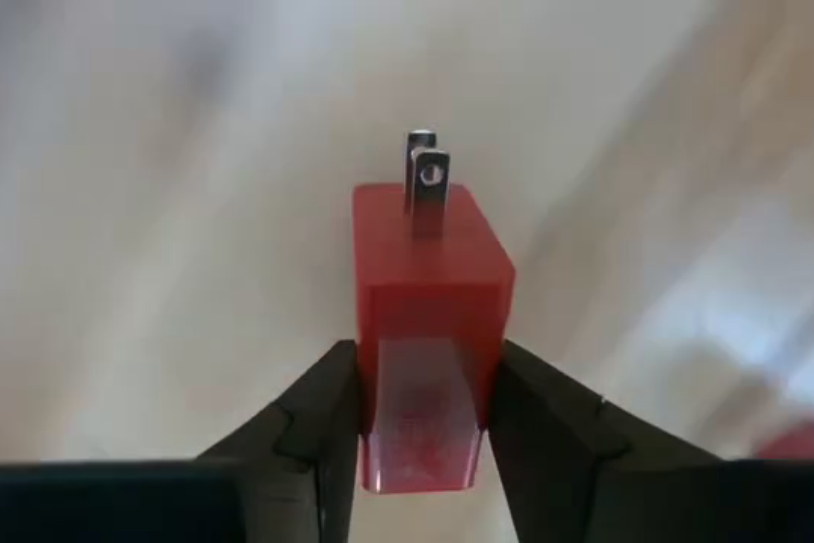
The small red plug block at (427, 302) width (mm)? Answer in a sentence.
Width-wise, the small red plug block at (427, 302) comes in at 27 mm.
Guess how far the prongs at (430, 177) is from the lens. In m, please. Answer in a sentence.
The prongs at (430, 177) has a depth from the camera of 0.093 m.
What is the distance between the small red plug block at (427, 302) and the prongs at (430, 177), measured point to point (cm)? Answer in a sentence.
Measured point to point, the small red plug block at (427, 302) and the prongs at (430, 177) are 2.5 cm apart.
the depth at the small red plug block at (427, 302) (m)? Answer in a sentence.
Seen from the camera, the small red plug block at (427, 302) lies at a depth of 0.084 m.
